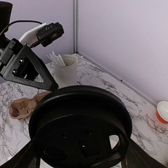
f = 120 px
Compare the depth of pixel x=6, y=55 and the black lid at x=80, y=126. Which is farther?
pixel x=6, y=55

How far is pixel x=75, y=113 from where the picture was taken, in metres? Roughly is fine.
approximately 0.07 m

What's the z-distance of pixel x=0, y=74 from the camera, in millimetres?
approximately 170 mm

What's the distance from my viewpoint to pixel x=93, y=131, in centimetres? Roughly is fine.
approximately 8 cm

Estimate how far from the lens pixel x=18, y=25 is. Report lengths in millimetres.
approximately 555 mm

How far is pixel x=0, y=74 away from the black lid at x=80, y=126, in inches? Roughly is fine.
approximately 7 in

